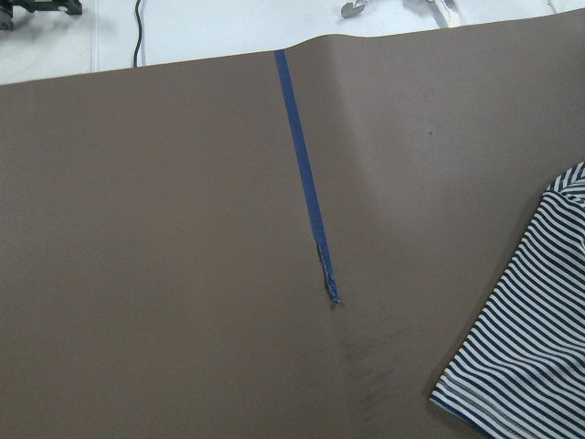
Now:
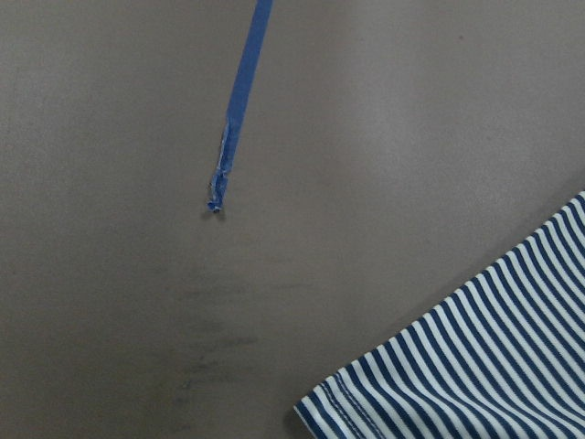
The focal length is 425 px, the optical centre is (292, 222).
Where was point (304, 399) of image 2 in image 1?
[433, 392]
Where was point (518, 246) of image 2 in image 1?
[510, 265]
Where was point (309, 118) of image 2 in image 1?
[364, 222]
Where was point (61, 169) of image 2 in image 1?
[231, 308]
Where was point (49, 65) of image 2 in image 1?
[183, 238]
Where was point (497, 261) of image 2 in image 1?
[502, 278]
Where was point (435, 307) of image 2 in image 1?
[479, 316]
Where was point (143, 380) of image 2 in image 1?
[343, 415]
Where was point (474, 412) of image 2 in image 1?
[519, 367]
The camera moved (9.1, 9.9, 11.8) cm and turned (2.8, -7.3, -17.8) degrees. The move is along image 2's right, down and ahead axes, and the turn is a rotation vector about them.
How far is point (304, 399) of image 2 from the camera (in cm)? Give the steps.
Match in image 1: (433, 392)
Lens distortion: small
Corrected for the turn = (433, 392) rotated by (-2.8, 7.3, 17.8) degrees = (432, 471)
Shift in x = 432 − 304 = 128 px
Pixels from centre = 432 − 292 = 140 px
Depth = (focal length × move right − pixels from centre × move ahead) / shift = (425 × 9.1 − 140 × 11.8) / 128 = (3867.5 − 1652) / 128 = 2215.5 / 128 = 17.3 cm
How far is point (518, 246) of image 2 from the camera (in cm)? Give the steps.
Match in image 1: (510, 265)
Lens distortion: small
Corrected for the turn = (510, 265) rotated by (-2.8, 7.3, 17.8) degrees = (556, 369)
Shift in y = 369 − 246 = 123 px
Pixels from centre = 369 − 222 = 147 px
Depth = (focal length × move down − pixels from centre × move ahead) / shift = (425 × 9.9 − 147 × 11.8) / 123 = (4207.5 − 1734.6) / 123 = 2472.9 / 123 = 20.1 cm
